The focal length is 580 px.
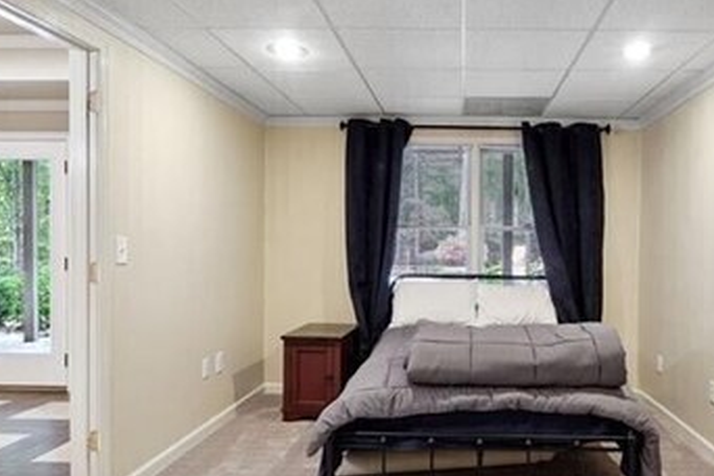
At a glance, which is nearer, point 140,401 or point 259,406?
point 140,401

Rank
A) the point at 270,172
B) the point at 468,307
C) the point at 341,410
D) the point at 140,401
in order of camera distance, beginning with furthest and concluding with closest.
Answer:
the point at 270,172 → the point at 468,307 → the point at 140,401 → the point at 341,410

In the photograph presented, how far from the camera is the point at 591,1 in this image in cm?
229

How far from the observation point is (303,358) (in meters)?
4.20

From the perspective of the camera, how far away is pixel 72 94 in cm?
293

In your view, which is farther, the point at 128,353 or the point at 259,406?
the point at 259,406

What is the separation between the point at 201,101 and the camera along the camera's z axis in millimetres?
3886

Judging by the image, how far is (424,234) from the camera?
4776mm

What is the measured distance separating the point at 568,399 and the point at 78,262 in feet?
7.45

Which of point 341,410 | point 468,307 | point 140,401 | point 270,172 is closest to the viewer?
point 341,410

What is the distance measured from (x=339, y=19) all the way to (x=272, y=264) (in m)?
2.59

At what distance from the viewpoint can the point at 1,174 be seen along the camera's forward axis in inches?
209

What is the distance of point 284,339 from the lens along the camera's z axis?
4233mm

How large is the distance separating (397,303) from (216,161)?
5.25 ft

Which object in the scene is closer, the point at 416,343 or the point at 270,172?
the point at 416,343

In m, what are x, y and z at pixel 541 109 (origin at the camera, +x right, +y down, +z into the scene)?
(1.38, -0.95, 4.18)

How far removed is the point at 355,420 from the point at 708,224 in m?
2.27

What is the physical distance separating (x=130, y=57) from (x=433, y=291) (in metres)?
2.42

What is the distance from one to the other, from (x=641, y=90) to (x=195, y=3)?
8.66ft

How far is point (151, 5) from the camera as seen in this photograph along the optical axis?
276 centimetres

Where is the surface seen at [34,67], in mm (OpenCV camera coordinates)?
(-2093, -1129, 4463)

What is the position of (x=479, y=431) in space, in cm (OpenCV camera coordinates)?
(57, 90, 261)

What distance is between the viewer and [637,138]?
4.38m
